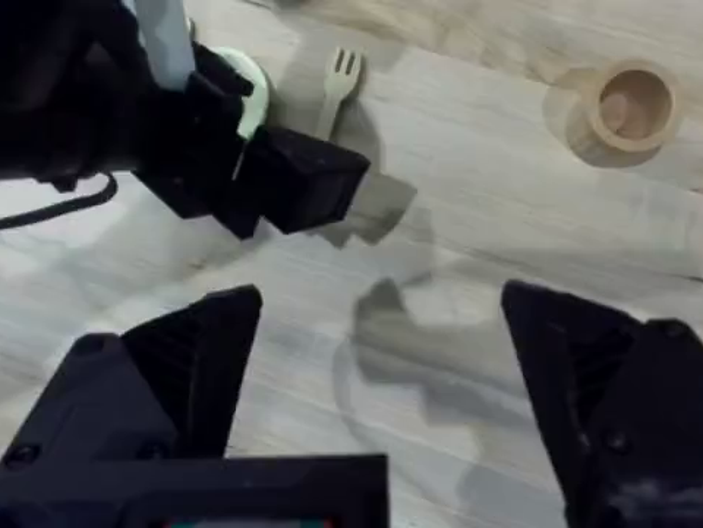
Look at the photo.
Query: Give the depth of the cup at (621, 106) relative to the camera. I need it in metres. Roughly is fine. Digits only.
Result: 0.37
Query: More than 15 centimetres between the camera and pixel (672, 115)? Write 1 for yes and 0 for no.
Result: 1
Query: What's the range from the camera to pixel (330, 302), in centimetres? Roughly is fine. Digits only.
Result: 41
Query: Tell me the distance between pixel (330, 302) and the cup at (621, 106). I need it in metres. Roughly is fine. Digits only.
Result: 0.25
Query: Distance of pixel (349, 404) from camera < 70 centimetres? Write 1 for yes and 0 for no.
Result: 1
